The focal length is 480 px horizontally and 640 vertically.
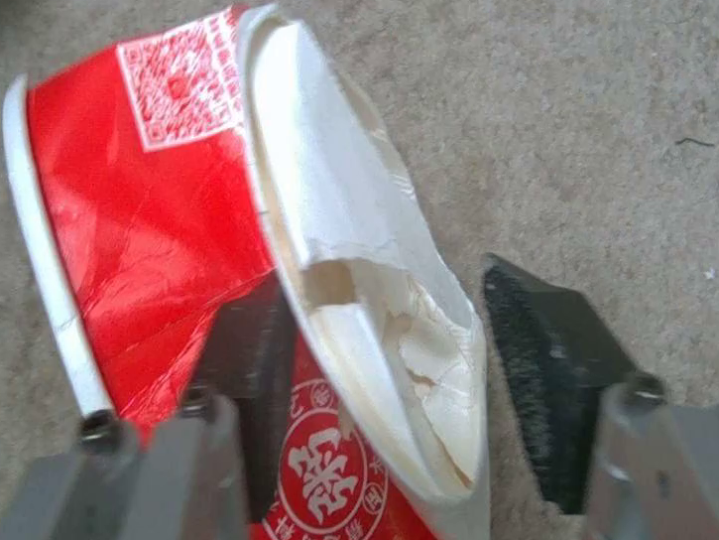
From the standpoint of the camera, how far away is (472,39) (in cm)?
18.5

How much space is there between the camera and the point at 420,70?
179 mm

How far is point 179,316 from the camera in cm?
11.4

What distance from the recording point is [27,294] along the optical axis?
5.53 inches

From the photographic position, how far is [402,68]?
17.8 cm

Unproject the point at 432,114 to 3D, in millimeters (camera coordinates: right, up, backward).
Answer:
(26, 42, -176)

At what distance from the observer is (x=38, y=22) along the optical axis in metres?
0.158

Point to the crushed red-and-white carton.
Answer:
[252, 276]

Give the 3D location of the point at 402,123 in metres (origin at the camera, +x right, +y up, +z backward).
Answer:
(0.015, 0.039, -0.174)

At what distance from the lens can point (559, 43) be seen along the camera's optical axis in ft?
0.623

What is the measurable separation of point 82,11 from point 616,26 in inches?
7.82

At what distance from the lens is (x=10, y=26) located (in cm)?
15.6
